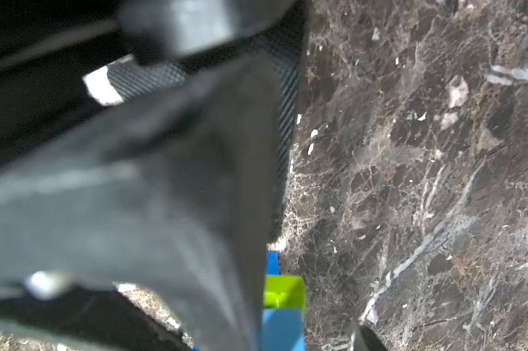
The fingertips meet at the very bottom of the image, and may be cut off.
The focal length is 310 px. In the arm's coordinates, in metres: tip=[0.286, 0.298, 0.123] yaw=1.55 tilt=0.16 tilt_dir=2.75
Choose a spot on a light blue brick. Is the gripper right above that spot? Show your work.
Light blue brick: at (283, 350)
Going straight down, the gripper lands at: (263, 342)
Offset right in the picture: about 0.005 m
Offset up in the picture: about 0.004 m
Picture right, in the arm's axes = (cos(yaw), sin(yaw)) = (cos(1.55), sin(1.55)) = (0.021, 1.000)
Picture up, in the arm's axes = (-sin(yaw), cos(yaw)) = (-1.000, 0.021)
Move = offset right * picture right + offset up * picture up = 0.005 * (0.021, 1.000) + 0.004 * (-1.000, 0.021) = (-0.004, 0.005) m
Target = tip + move = (0.286, 0.298) + (-0.004, 0.005) = (0.282, 0.303) m
Length of the move = sqrt((-0.004)^2 + 0.005^2) = 0.006 m
Lined up (within 0.02 m)? 0.006 < 0.02, so yes
